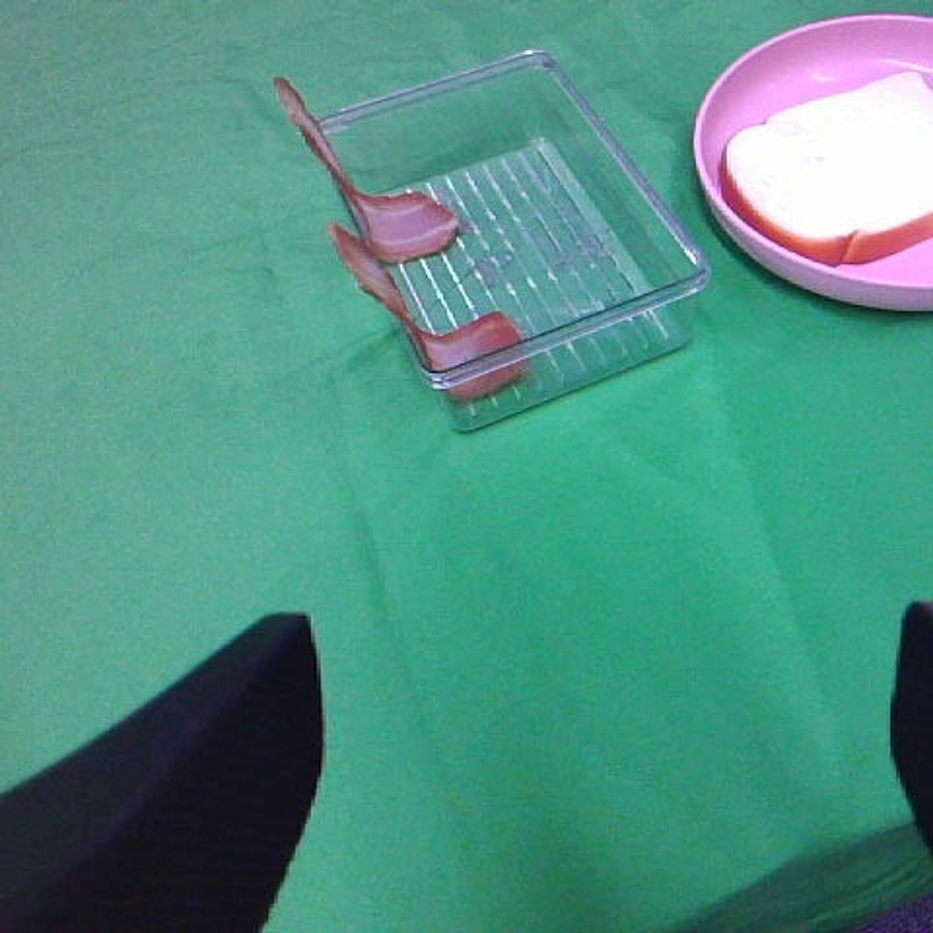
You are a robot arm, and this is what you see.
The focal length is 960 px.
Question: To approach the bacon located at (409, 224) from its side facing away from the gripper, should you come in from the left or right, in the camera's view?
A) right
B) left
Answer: B

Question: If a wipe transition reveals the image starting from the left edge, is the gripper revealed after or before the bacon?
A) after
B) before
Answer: A

